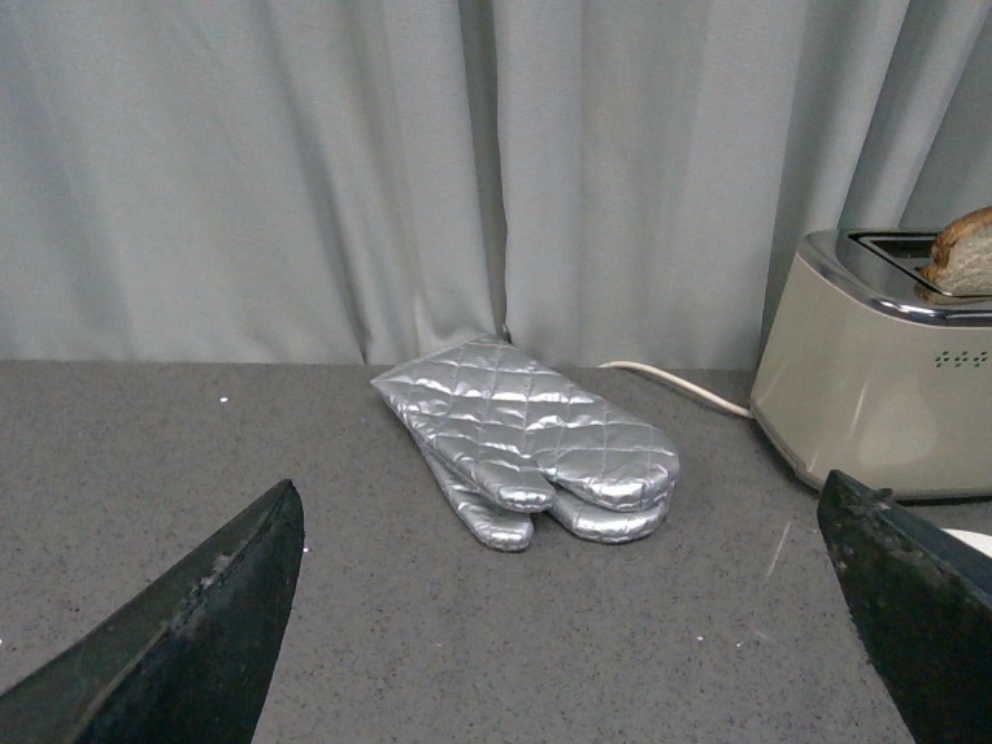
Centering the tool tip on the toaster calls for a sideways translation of 26.1 centimeters right.
